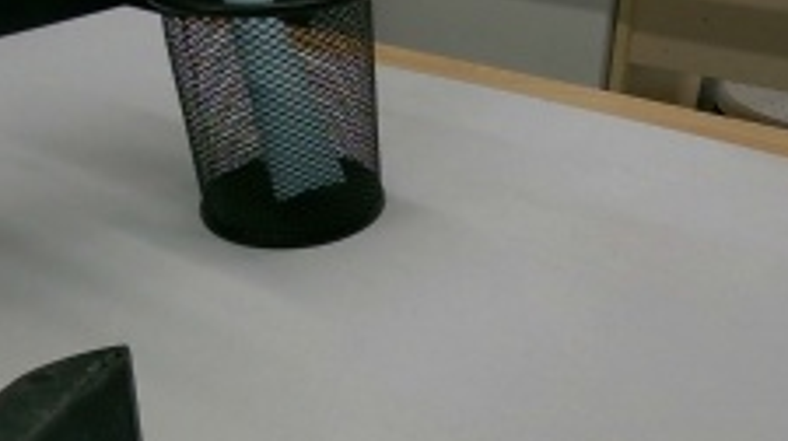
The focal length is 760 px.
What's the actual width across the cup at pixel 274,99? Reply in plain English. It measures about 3.0 in.
